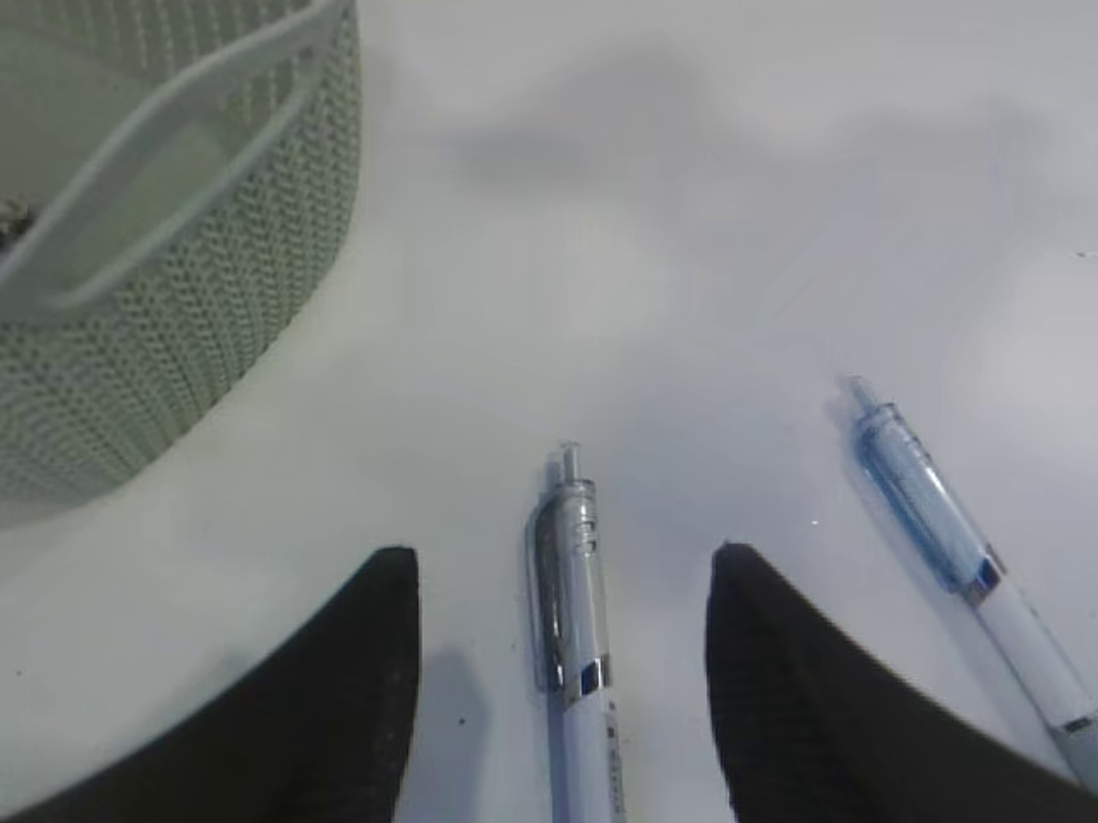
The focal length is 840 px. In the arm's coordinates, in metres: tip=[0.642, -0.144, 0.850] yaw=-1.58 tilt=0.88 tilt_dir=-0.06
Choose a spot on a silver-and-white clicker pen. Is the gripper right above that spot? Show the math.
Silver-and-white clicker pen: at (573, 650)
Where the gripper would land: (537, 697)
Offset right in the picture ≈ 0.008 m
Offset up in the picture ≈ 0.008 m
Picture right, in the arm's axes = (cos(yaw), sin(yaw)) = (cos(-1.58), sin(-1.58)) = (-0.009, -1.000)
Picture up, in the arm's axes = (-sin(yaw), cos(yaw)) = (1.000, -0.009)
Move = offset right * picture right + offset up * picture up = 0.008 * (-0.009, -1.000) + 0.008 * (1.000, -0.009) = (0.008, -0.008) m
Goal = tip + move = (0.642, -0.144) + (0.008, -0.008) = (0.650, -0.152) m
Distance to move = sqrt(0.008^2 + (-0.008)^2) = 0.011 m
Lined up (within 0.02 m)? 0.011 < 0.02, so yes
